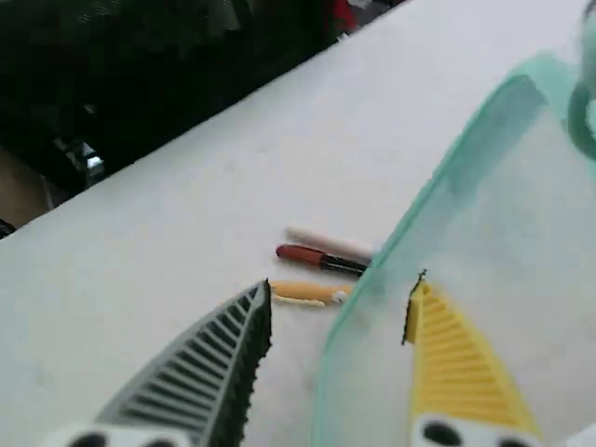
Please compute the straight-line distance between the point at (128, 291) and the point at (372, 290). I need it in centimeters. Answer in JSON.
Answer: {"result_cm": 20.8}
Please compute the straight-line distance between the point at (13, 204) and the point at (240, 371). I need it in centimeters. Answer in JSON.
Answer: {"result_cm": 116.5}
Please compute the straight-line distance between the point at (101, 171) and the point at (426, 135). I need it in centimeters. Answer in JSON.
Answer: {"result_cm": 51.4}
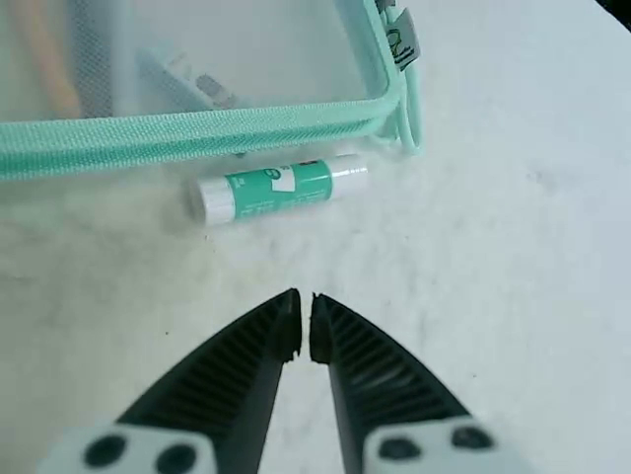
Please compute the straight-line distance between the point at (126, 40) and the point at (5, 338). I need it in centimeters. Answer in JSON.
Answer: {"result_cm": 12.9}
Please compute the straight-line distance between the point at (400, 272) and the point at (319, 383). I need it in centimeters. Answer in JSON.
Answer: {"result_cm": 6.9}
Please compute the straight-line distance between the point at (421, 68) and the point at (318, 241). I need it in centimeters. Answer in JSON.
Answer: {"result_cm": 13.7}
